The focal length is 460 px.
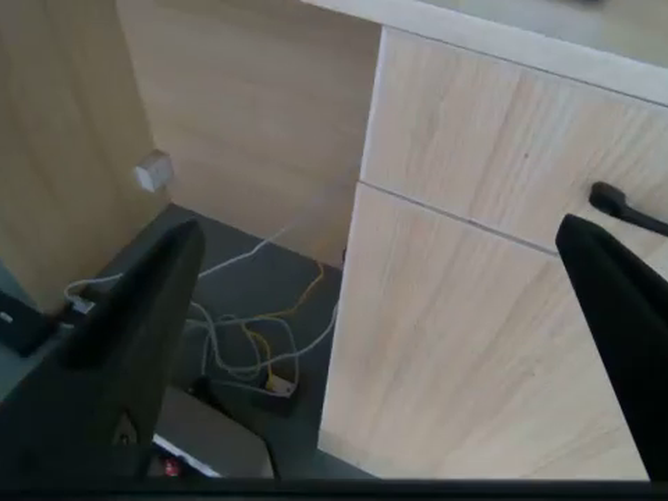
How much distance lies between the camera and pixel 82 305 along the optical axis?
3.941 feet

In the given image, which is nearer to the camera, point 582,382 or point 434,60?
point 434,60

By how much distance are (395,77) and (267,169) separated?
961 mm

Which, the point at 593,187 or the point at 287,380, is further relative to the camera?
the point at 287,380

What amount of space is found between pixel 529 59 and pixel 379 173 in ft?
0.476

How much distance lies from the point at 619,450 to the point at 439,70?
0.567 m

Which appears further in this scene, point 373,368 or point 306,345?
point 306,345

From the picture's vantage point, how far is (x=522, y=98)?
278mm

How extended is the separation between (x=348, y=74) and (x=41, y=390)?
926 mm

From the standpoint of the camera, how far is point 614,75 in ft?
0.831

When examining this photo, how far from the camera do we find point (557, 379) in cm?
50.8

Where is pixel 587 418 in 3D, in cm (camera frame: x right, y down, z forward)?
(31.4, 20.7, 54.9)

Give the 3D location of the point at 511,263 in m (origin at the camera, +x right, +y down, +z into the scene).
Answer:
(0.155, 0.012, 0.394)

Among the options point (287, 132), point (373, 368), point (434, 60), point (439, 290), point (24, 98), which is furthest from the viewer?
point (287, 132)

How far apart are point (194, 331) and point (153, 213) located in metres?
0.449

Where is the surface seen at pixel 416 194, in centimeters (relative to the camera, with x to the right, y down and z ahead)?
(6.8, -4.6, 37.5)

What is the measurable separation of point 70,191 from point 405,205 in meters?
0.985

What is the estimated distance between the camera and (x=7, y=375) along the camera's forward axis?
3.577 feet

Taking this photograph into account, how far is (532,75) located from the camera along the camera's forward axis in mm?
266

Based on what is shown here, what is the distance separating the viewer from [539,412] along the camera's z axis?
587mm

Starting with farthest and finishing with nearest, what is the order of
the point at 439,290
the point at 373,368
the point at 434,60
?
the point at 373,368 > the point at 439,290 > the point at 434,60

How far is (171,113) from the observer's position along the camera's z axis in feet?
3.982

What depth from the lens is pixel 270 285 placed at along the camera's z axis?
1246mm
